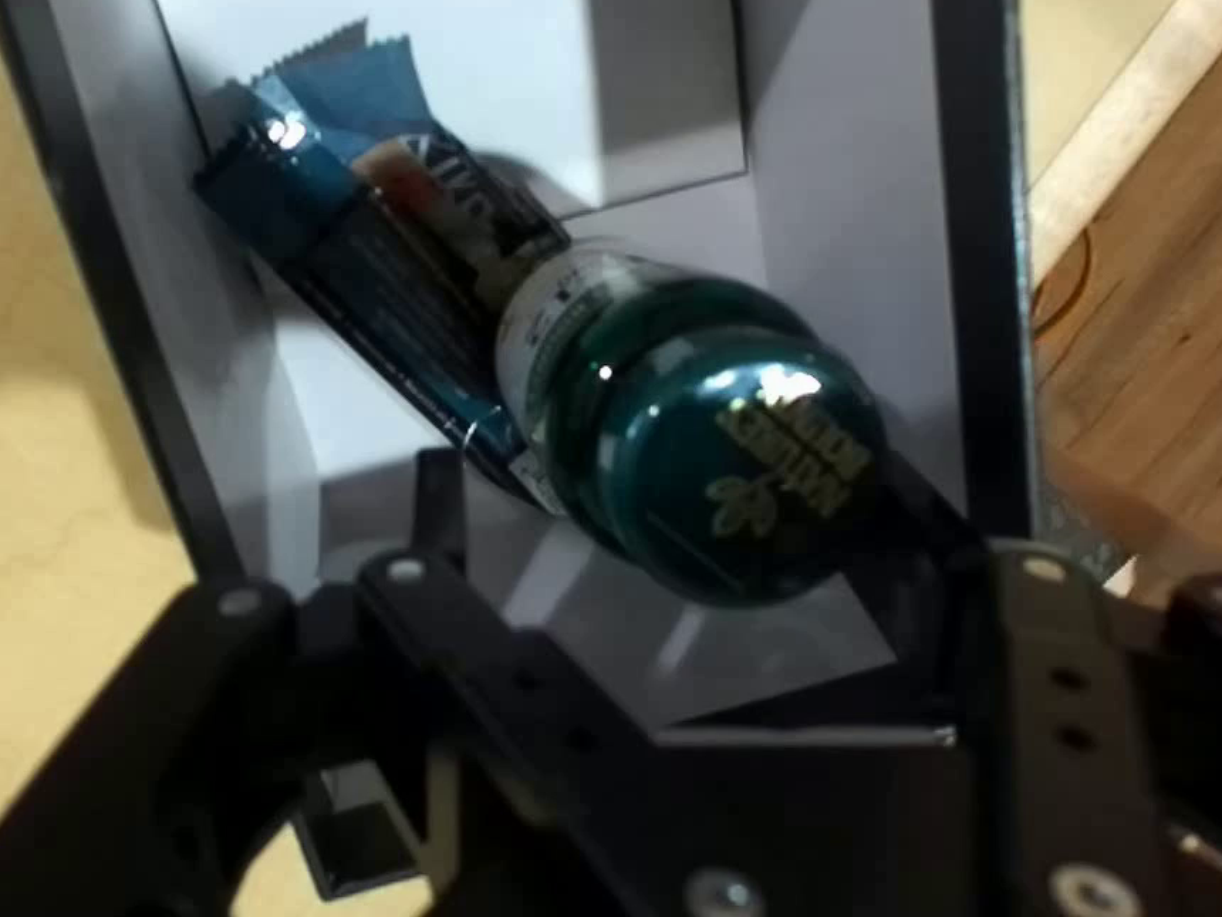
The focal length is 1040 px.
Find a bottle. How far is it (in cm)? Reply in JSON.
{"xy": [696, 417], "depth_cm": 14.2}
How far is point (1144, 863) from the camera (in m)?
0.073
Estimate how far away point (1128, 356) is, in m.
1.137
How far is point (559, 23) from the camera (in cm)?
22.3
